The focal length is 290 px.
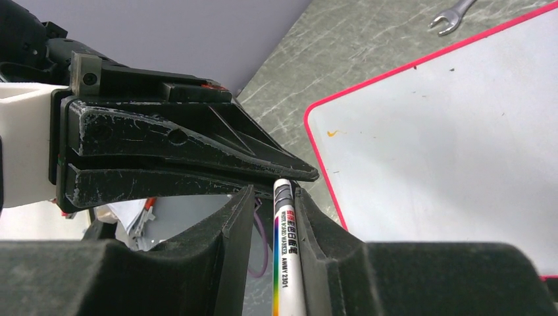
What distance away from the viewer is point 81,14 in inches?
20.96

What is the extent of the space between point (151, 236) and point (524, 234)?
87.0 cm

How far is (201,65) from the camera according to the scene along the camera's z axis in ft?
2.348

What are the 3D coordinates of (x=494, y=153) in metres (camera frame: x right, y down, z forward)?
(0.229, -0.003, 0.308)

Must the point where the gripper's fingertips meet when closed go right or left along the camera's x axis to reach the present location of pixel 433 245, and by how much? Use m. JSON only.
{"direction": "right", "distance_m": 0.024}

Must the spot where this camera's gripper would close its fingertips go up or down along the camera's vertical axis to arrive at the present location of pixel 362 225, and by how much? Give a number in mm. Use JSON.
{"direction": "down", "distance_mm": 78}

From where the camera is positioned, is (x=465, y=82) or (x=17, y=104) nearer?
(x=17, y=104)

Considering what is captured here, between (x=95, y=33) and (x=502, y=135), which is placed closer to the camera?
(x=502, y=135)

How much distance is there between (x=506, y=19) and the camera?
42.9 cm

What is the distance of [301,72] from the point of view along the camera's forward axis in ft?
2.160

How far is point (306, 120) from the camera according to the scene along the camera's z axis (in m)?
0.398

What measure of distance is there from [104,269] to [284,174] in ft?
0.436

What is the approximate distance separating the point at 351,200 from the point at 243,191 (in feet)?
0.962

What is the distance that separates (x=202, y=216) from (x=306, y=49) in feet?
1.596

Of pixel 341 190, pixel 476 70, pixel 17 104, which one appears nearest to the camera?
pixel 17 104

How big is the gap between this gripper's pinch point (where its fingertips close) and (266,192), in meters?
0.017

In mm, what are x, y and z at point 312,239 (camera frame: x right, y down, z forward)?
(8, 23, 80)

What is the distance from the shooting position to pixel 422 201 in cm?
35.7

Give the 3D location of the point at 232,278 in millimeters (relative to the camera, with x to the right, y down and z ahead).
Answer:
(-16, 38, 89)

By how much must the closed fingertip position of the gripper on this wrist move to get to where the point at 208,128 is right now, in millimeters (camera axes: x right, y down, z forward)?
(-43, -37, 33)

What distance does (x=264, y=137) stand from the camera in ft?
0.628

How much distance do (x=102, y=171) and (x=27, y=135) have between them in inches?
1.35

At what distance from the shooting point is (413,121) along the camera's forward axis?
0.336m

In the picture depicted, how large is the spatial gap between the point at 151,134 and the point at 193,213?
665 mm

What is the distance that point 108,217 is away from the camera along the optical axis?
3.318ft

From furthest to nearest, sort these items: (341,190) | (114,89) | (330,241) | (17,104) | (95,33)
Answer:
(95,33) > (341,190) > (114,89) > (17,104) > (330,241)

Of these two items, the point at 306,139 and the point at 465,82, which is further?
the point at 306,139
